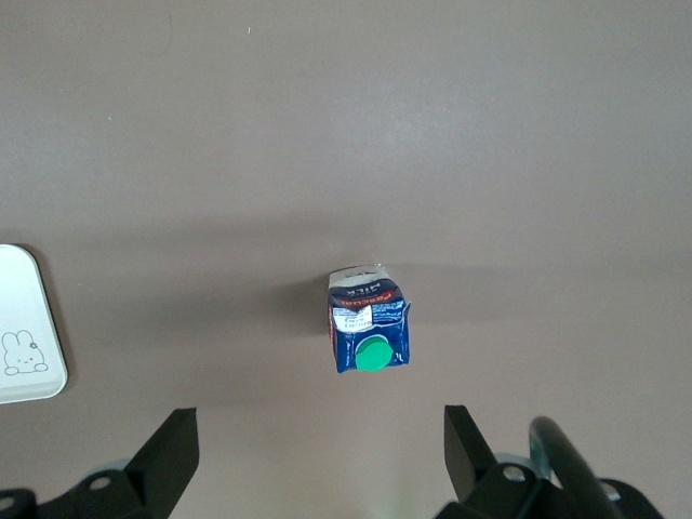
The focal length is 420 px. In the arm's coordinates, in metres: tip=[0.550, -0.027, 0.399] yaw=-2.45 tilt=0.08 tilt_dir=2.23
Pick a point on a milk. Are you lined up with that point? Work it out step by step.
Milk: pixel (367, 331)
Spot straight below the gripper: (337, 246)
Gap right in the picture ≈ 0.029 m
Gap up in the picture ≈ -0.042 m
Picture right, in the arm's axes = (cos(yaw), sin(yaw)) = (cos(-2.45), sin(-2.45)) = (-0.770, -0.638)
Picture up, in the arm's axes = (-sin(yaw), cos(yaw)) = (0.638, -0.770)
Move = gap right × picture right + gap up × picture up = 0.029 × (-0.770, -0.638) + (-0.042) × (0.638, -0.770) = (-0.049, 0.014) m
Target = tip + move = (0.550, -0.027) + (-0.049, 0.014) = (0.501, -0.013) m
Length of the move = √((-0.049)² + 0.014²) = 0.051 m
Lined up (within 0.02 m)? 0.051 ≥ 0.02, so no
